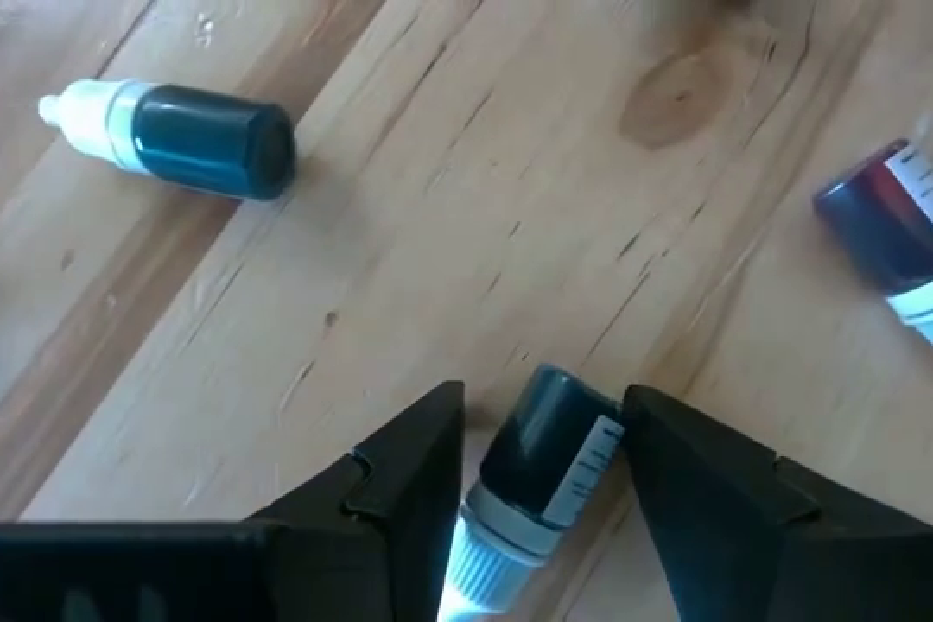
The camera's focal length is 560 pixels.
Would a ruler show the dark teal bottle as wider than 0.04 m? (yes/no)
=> No
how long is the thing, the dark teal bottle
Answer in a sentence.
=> The length of the dark teal bottle is about 0.050 m.
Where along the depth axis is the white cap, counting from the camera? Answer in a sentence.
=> Judging by eye, the white cap is 0.088 m from the camera.
